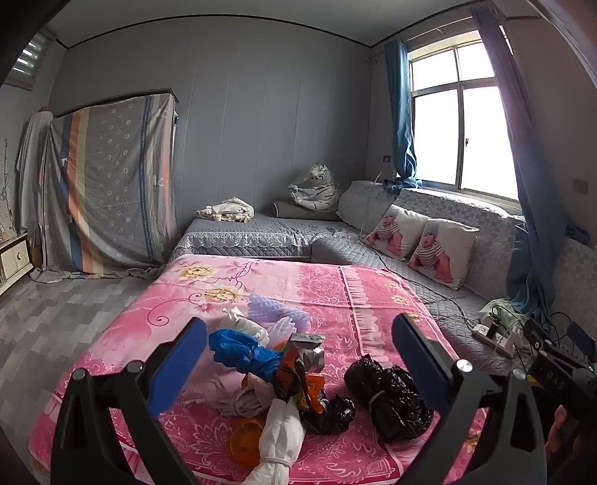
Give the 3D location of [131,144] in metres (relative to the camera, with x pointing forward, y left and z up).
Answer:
(1.415, 1.442, 0.937)

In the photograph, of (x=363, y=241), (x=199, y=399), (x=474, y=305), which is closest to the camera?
(x=199, y=399)

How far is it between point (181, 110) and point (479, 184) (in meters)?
2.970

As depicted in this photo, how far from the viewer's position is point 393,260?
135.7 centimetres

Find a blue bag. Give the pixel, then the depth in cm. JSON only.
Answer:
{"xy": [243, 354], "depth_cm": 26.0}

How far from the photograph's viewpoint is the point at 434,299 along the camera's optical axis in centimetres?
87.9

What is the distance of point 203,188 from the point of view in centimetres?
224.0

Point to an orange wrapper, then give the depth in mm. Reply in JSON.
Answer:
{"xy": [299, 377], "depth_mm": 231}

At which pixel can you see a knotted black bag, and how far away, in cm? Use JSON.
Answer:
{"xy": [392, 399], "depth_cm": 23.5}

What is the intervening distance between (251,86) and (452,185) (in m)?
2.292

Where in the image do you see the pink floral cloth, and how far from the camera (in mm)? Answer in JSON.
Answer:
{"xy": [373, 295], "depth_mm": 578}

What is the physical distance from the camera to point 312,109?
2293 mm

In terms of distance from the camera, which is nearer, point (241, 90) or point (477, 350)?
point (477, 350)

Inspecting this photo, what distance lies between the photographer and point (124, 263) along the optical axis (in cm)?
167.7

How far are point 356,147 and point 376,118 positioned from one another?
48.6 centimetres

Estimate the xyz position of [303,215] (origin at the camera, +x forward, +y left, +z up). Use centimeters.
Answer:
(234.6, -4.8, 39.5)

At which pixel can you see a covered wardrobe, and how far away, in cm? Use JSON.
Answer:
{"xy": [112, 183], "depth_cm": 145.3}

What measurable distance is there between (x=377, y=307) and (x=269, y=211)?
84.09 inches

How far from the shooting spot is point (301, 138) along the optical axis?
2381mm

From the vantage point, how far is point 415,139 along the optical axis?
2.018 metres

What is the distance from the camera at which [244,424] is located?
203 mm

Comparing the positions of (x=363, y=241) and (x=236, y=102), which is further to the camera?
(x=236, y=102)

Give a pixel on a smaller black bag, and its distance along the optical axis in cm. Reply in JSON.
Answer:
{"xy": [328, 410], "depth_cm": 21.9}
